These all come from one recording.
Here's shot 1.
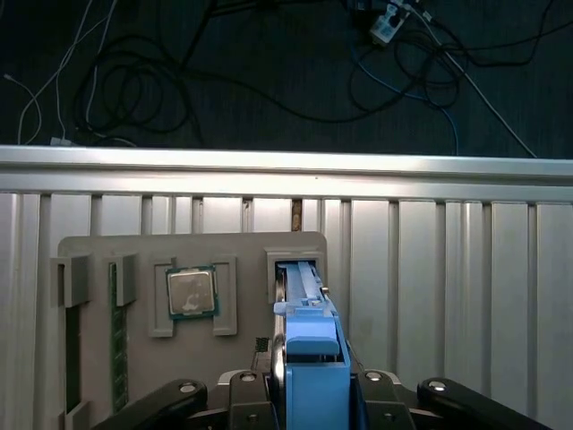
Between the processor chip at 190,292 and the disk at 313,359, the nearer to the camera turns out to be the disk.
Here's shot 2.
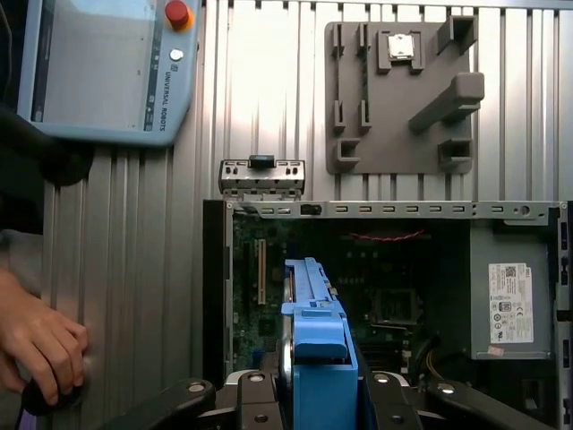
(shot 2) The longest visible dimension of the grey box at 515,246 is 12.2cm.
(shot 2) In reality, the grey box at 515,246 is 7.9cm wide.
